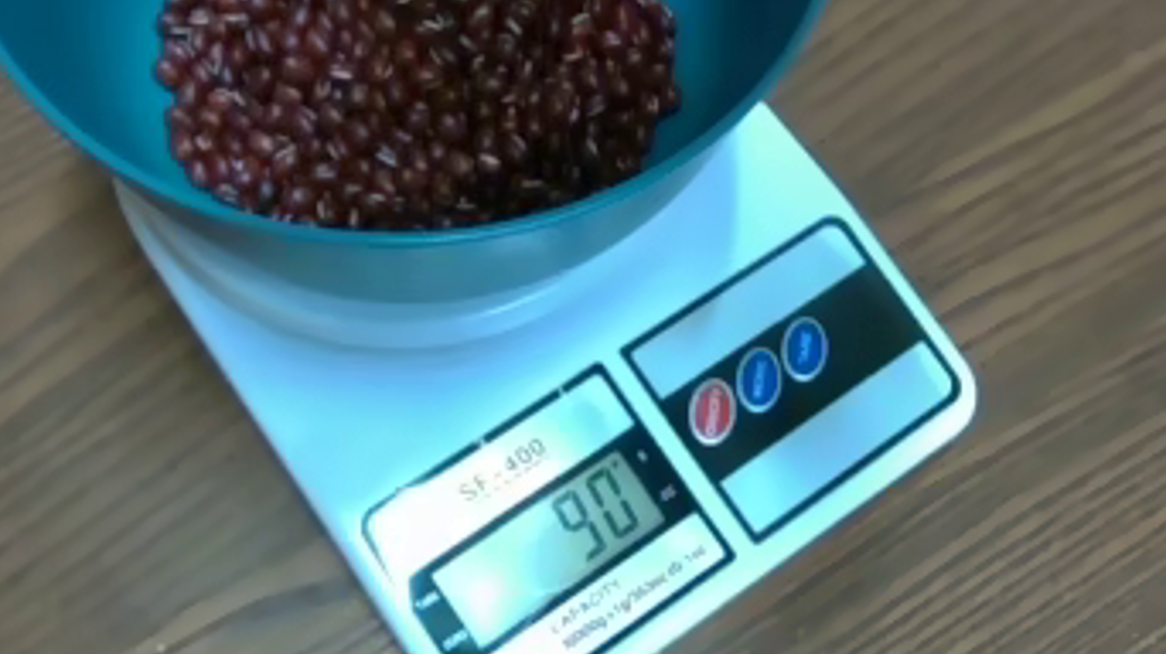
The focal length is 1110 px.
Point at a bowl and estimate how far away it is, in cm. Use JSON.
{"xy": [52, 5], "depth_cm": 21.8}
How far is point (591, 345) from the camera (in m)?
0.262
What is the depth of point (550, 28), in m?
0.256
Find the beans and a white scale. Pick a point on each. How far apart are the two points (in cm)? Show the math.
Beans: at (424, 22), depth ≈ 25.3 cm
White scale: at (359, 393), depth ≈ 25.6 cm
Offset in the image plane ≈ 8.6 cm
Depth offset = 25.6 - 25.3 = 0.3 cm
Straight-line distance = sqrt(offset in the image plane^2 + depth offset^2) = sqrt(8.6^2 + 0.3^2) = 8.6 cm
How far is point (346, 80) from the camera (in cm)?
24.7
